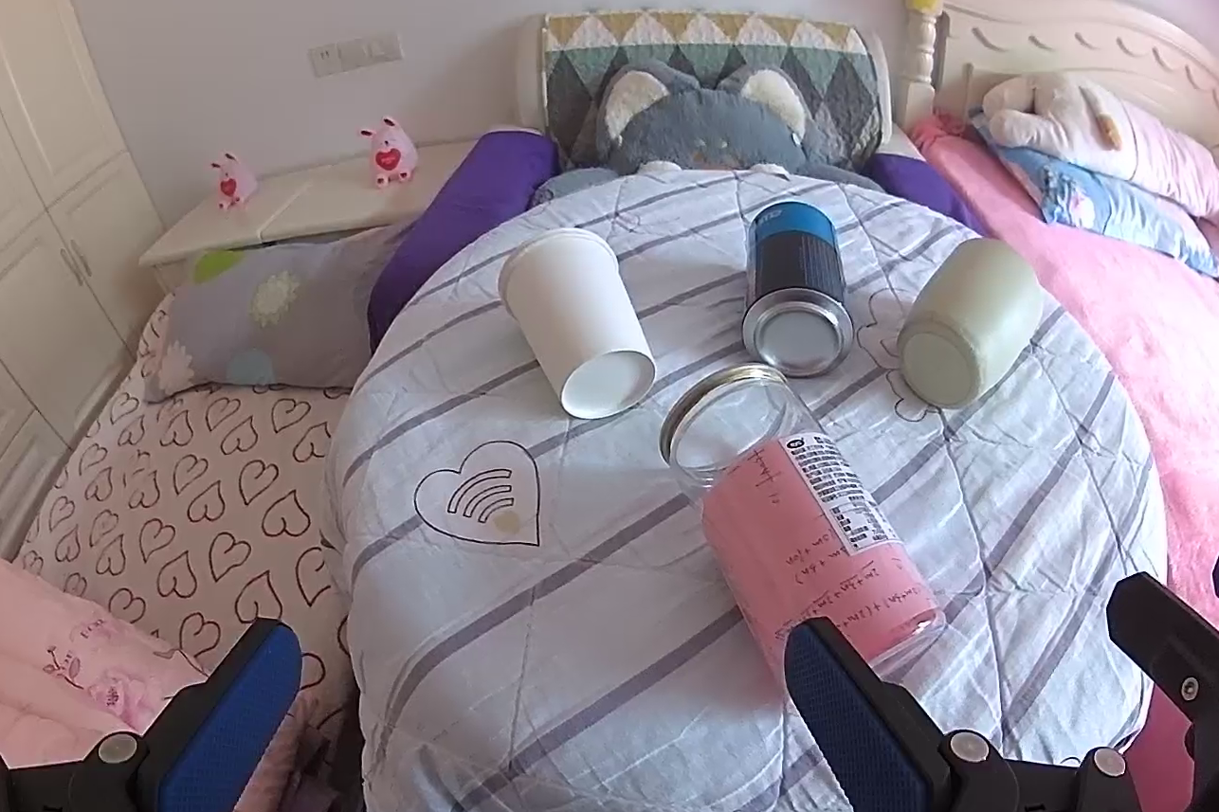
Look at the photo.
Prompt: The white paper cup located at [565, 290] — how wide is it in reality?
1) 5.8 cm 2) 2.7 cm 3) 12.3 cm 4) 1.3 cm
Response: 1

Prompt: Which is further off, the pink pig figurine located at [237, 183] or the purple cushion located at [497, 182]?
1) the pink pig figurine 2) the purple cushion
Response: 1

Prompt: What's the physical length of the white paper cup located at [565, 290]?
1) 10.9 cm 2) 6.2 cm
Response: 1

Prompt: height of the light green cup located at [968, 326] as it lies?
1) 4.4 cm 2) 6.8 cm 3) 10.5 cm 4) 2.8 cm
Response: 2

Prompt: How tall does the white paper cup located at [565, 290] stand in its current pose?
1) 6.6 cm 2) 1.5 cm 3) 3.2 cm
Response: 1

